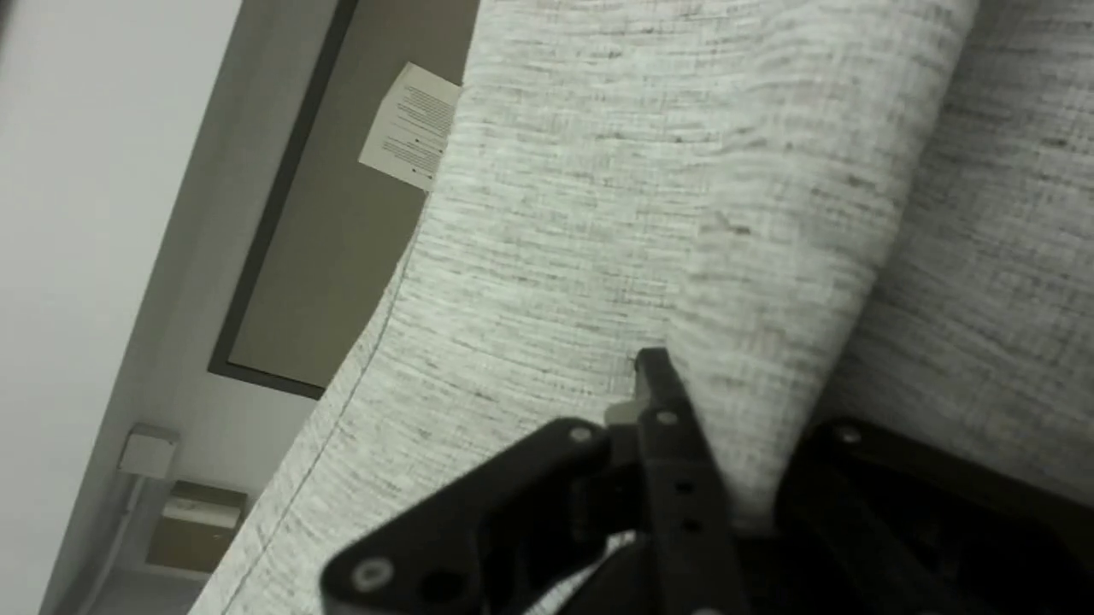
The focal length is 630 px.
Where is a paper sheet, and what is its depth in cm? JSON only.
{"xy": [412, 122], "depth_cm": 164.2}
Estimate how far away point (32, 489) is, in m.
1.296
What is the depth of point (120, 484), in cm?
163.5
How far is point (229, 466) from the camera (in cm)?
174.3
